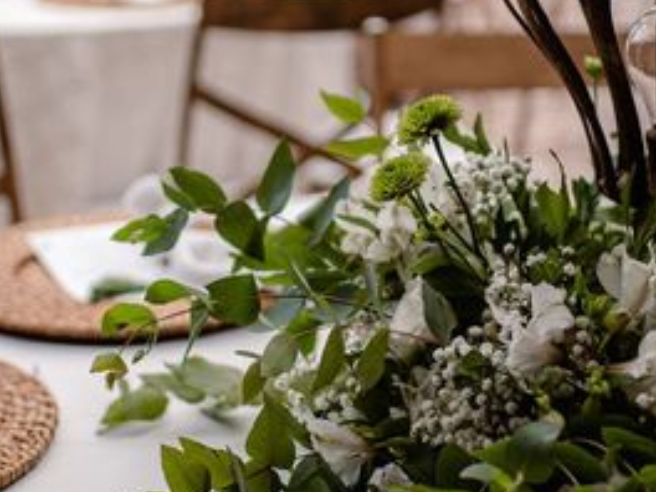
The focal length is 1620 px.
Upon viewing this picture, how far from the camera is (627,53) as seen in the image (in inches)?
42.3

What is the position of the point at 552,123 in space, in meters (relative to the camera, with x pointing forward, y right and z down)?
(5.25, 0.73, -0.40)

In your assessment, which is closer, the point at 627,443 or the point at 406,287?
the point at 627,443

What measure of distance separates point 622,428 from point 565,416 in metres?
0.04

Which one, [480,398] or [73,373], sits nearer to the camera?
[480,398]

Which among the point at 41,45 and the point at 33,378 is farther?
the point at 41,45

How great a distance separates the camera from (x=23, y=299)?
1.54 metres

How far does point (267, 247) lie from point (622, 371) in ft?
1.00

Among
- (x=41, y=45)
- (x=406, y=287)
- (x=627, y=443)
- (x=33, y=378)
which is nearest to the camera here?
(x=627, y=443)

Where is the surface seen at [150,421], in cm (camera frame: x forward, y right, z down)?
(128, -14, 14)

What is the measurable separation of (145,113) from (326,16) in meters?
0.56

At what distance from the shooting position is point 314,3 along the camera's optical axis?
8.22 ft

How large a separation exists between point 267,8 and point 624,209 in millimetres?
1524

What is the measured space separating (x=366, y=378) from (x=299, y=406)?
0.10 metres

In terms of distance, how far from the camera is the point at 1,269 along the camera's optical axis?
1620 mm

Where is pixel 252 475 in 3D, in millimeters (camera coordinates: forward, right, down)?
(1041, -49, 148)

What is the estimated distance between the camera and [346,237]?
3.72 feet

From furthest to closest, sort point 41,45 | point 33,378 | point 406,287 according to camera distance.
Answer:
point 41,45 > point 33,378 > point 406,287

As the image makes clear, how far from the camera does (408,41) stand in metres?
2.26

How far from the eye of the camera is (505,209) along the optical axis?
1087 millimetres

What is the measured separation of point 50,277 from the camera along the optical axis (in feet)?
5.27

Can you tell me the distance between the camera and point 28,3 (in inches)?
120

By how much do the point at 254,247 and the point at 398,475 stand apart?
0.21 meters
